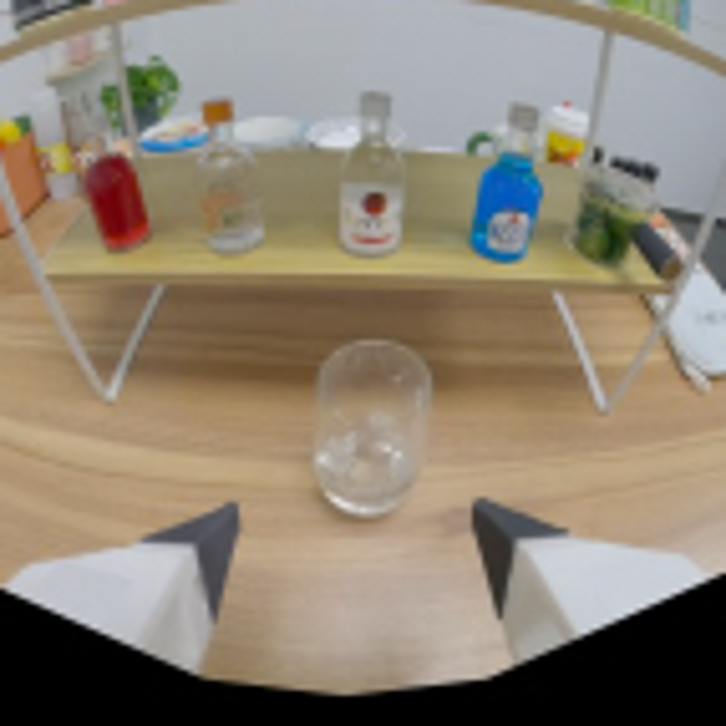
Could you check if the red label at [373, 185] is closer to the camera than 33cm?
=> Yep
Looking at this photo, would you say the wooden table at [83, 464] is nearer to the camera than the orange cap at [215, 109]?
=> Nope
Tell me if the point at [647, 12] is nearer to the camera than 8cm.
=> Nope
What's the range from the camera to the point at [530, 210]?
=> 24.4cm
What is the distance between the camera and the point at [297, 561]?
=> 29.7cm
